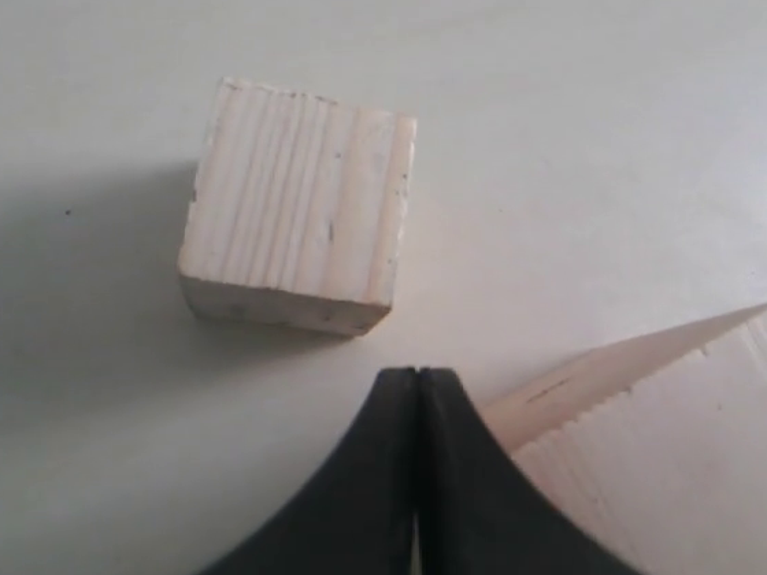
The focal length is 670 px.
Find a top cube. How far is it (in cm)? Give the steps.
Location: (299, 207)
Edges: (195, 193), (402, 227)
Span in the image = √((402 − 195)² + (227 − 193)²) = 210 px
Real span ≈ 4.7 cm
Distance from the camera = focal length × real span ÷ span in the image = 670 × 4.7 ÷ 210 = 15.0 cm
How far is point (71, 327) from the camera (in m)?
0.18
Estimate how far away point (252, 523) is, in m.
0.18
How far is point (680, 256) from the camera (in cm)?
23.5
